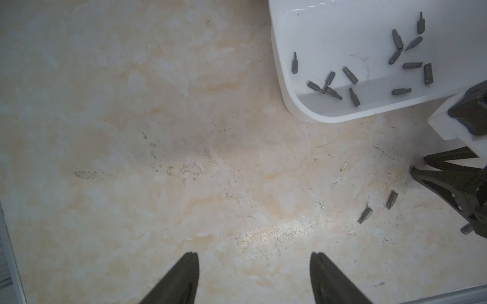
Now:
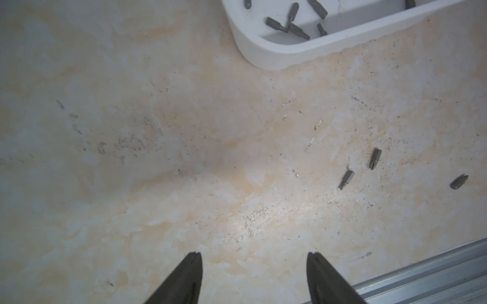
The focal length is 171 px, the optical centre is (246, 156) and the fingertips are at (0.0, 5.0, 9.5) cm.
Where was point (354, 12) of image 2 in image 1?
[380, 80]
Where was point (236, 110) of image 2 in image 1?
[276, 150]
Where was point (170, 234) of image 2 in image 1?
[213, 245]
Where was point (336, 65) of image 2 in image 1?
[362, 120]
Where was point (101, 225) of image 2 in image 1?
[160, 231]
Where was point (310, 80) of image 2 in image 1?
[339, 130]
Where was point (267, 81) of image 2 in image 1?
[304, 128]
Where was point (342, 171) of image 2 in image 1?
[362, 207]
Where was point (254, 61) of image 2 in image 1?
[297, 116]
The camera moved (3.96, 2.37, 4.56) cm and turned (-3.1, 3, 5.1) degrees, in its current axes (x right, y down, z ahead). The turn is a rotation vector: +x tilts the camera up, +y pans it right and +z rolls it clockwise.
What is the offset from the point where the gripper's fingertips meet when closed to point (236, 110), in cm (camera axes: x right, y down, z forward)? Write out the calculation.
Same point in image 1: (276, 150)
Lens distortion: small
With the camera's turn undone = (276, 150) rotated by (3.1, -3, -5.1) degrees = (266, 139)
Parallax in x = 266 - 236 = 30 px
Pixels from centre = 266 - 246 = 20 px
Depth = (focal length * move right - pixels from centre * move ahead) / parallax = (171 * 3.96 - 20 * 4.56) / 30 = (677.16 - 91.2) / 30 = 585.96 / 30 = 19.5 cm
Right of the camera ≈ -1.2 cm
Down from the camera ≈ -5.0 cm
From the fingertips = (right, down, depth) - fingertips = (-1.2, -5.0, 19.5) - (0.0, 5.0, 9.5) = (-1.2, -10.0, 10.0) cm
Is that point where the fingertips would close? no
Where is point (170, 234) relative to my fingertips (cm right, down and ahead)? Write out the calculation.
Same point in image 1: (213, 245)
Lens distortion: small
With the camera's turn undone = (213, 245) rotated by (3.1, -3, -5.1) degrees = (212, 237)
Parallax in x = 212 - 170 = 42 px
Pixels from centre = 212 - 246 = -34 px
Depth = (focal length * move right - pixels from centre * move ahead) / parallax = (171 * 3.96 - (-34) * 4.56) / 42 = (677.16 - (-155.04)) / 42 = 832.2 / 42 = 19.8 cm
Right of the camera ≈ -8.9 cm
Down from the camera ≈ 8.4 cm
From the fingertips = (right, down, depth) - fingertips = (-8.9, 8.4, 19.8) - (0.0, 5.0, 9.5) = (-8.9, 3.4, 10.3) cm
Is that point where the fingertips would close? no
